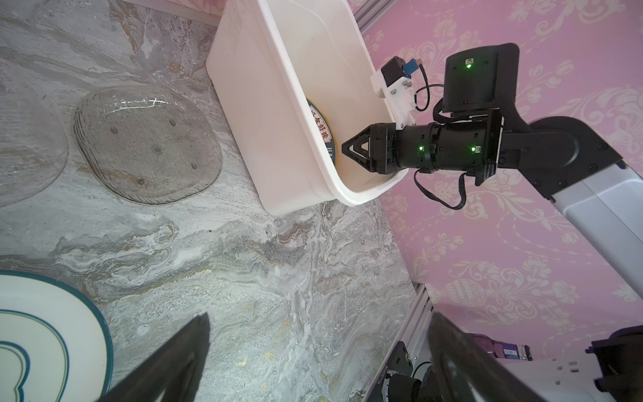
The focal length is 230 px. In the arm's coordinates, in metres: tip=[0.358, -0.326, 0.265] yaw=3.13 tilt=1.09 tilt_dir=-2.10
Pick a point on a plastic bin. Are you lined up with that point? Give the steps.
Plastic bin: pixel (282, 56)
Going straight down, the gripper lands at: (172, 310)
Gap right in the image ≈ 0.009 m
Gap up in the image ≈ 0.228 m
Image right, in the arm's axes = (cos(yaw), sin(yaw)) = (cos(3.13), sin(3.13)) = (-1.000, 0.012)
Image up, in the arm's axes = (-sin(yaw), cos(yaw)) = (-0.012, -1.000)
Move = gap right × image right + gap up × image up = 0.009 × (-1.000, 0.012) + 0.228 × (-0.012, -1.000) = (-0.012, -0.228) m
New position = tip + move = (0.358, -0.326) + (-0.012, -0.228) = (0.346, -0.554) m
Distance to move = √((-0.012)² + (-0.228)²) = 0.228 m
Lined up (within 0.02 m)? 0.228 ≥ 0.02, so no
